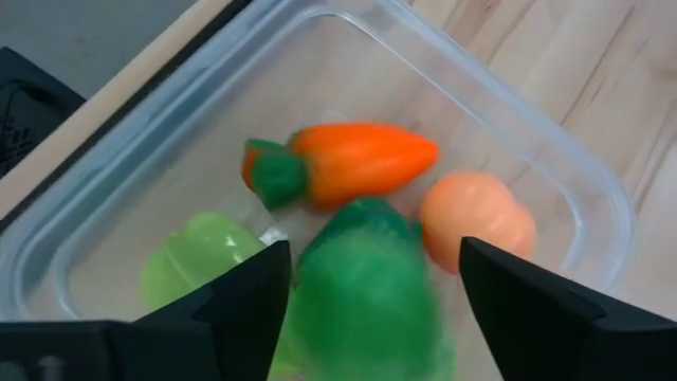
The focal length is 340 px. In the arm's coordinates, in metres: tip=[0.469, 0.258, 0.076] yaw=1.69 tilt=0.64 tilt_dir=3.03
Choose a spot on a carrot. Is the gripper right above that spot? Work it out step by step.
Carrot: pixel (354, 160)
Going straight down, the gripper lands at: (370, 255)
Error right in the image ≈ 0.000 m
Error up in the image ≈ 0.041 m
Image right, in the arm's axes = (cos(yaw), sin(yaw)) = (cos(1.69), sin(1.69)) = (-0.119, 0.993)
Image up, in the arm's axes = (-sin(yaw), cos(yaw)) = (-0.993, -0.119)
Move = error right × image right + error up × image up = 0.000 × (-0.119, 0.993) + 0.041 × (-0.993, -0.119) = (-0.041, -0.005) m
Target = tip + move = (0.469, 0.258) + (-0.041, -0.005) = (0.428, 0.253) m
Length of the move = √((-0.041)² + (-0.005)²) = 0.041 m
Lined up (within 0.02 m)? 0.041 ≥ 0.02, so no
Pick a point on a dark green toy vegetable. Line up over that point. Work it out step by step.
Dark green toy vegetable: pixel (364, 280)
Going straight down, the gripper lands at: (370, 255)
Error right in the image ≈ -0.003 m
Error up in the image ≈ -0.009 m
Image right, in the arm's axes = (cos(yaw), sin(yaw)) = (cos(1.69), sin(1.69)) = (-0.119, 0.993)
Image up, in the arm's axes = (-sin(yaw), cos(yaw)) = (-0.993, -0.119)
Move = error right × image right + error up × image up = -0.003 × (-0.119, 0.993) + (-0.009) × (-0.993, -0.119) = (0.009, -0.002) m
Target = tip + move = (0.469, 0.258) + (0.009, -0.002) = (0.478, 0.256) m
Length of the move = √(0.009² + (-0.002)²) = 0.009 m
Lined up to begin with (within 0.02 m)? 0.009 < 0.02, so yes
